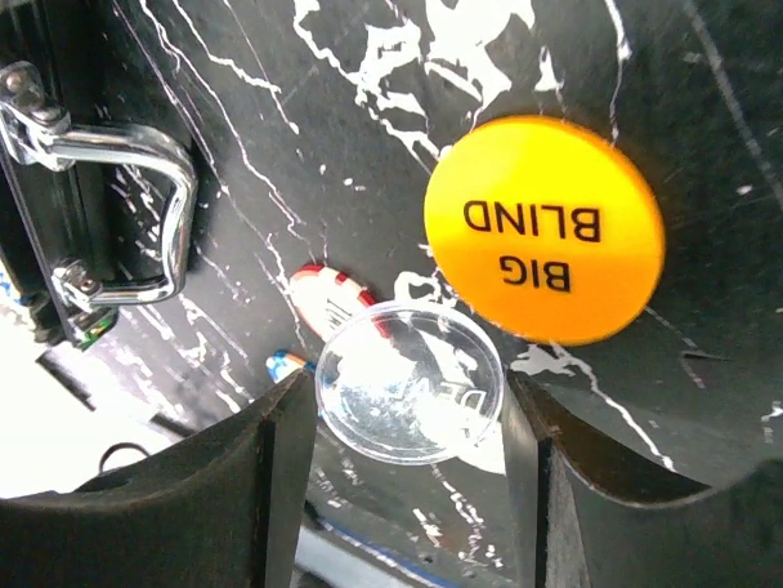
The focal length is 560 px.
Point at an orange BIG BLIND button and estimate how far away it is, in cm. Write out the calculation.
Position in the image: (545, 235)
Endpoints: (433, 173), (654, 284)
Size in the image = sqrt((654 - 433)^2 + (284 - 173)^2) = 247 px
Actual size ≈ 4.7 cm
Depth = focal length * actual size / size in the image = 560 * 4.7 / 247 = 10.7 cm
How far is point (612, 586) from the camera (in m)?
0.058
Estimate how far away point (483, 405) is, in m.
0.155
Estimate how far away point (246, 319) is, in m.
0.231
